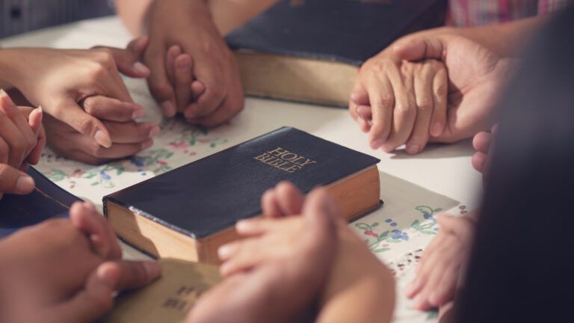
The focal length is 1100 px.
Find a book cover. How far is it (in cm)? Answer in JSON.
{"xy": [238, 181], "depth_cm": 75.7}
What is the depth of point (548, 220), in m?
0.50
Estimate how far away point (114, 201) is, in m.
0.74
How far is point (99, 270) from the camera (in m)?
0.62
